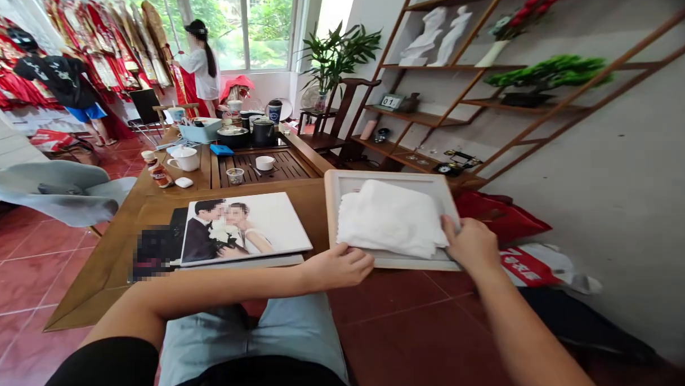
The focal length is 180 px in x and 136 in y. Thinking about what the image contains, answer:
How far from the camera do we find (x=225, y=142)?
33.74 inches

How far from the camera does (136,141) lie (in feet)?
6.299

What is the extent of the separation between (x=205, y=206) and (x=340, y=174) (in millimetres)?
336

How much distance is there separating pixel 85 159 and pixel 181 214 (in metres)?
2.566

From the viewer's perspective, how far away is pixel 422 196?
1.508ft

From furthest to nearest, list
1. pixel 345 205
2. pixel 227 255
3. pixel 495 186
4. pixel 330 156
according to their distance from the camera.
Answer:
pixel 330 156 > pixel 495 186 > pixel 345 205 > pixel 227 255

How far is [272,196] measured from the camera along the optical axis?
445 mm

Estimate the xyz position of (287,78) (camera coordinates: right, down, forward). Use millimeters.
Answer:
(-832, -2508, 2939)

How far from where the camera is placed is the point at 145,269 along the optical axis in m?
0.236

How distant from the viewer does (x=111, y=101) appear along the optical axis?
148.3cm

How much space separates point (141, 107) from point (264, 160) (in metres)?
2.379

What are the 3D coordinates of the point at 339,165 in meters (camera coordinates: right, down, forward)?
(-0.034, -0.408, 2.205)

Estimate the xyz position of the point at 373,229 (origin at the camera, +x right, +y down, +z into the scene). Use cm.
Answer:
(4.9, 8.6, 38.2)

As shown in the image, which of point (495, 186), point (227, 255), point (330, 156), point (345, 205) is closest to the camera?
point (227, 255)

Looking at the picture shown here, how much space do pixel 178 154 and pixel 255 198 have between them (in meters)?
0.427

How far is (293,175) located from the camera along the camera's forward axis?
0.759m

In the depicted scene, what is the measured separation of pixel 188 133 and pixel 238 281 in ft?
3.194

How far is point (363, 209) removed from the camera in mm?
397

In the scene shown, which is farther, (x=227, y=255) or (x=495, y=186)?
(x=495, y=186)

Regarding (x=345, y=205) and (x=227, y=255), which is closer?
(x=227, y=255)

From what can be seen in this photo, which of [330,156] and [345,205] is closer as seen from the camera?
[345,205]

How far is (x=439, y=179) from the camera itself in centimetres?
55.8

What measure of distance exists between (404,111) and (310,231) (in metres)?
1.621
